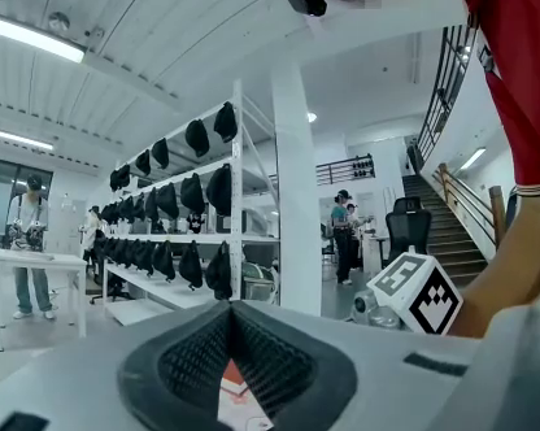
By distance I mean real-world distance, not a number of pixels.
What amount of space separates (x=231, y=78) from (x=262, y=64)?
0.430 meters

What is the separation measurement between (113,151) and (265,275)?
4026 mm

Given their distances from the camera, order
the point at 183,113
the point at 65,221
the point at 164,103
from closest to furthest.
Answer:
the point at 164,103 → the point at 183,113 → the point at 65,221

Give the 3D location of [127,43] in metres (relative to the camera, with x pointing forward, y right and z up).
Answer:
(1.258, -1.370, 1.817)

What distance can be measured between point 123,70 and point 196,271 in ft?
8.007

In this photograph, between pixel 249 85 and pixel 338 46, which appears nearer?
pixel 338 46

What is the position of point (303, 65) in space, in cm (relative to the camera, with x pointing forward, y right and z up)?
(173.0, 40.2, 150.9)

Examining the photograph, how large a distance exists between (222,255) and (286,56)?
6.300 ft

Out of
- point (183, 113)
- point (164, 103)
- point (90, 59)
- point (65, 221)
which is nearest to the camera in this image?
point (90, 59)

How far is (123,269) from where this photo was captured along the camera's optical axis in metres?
1.611

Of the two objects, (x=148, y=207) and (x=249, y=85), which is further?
(x=249, y=85)

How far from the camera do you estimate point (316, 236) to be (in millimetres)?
1404

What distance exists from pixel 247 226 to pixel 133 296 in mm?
2602

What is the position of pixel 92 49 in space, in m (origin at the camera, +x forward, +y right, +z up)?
(1.137, -1.787, 1.813)

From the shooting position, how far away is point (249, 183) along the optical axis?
149.5 centimetres

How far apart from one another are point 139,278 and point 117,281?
1.581m

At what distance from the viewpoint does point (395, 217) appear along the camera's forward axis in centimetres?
212.2

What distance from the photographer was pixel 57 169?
9.716 feet

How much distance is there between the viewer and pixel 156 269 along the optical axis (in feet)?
3.632

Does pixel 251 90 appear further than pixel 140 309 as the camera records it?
Yes

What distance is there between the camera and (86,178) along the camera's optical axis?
3.608 meters

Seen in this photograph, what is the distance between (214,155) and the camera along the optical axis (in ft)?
6.058

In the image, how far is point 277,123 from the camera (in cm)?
151.1
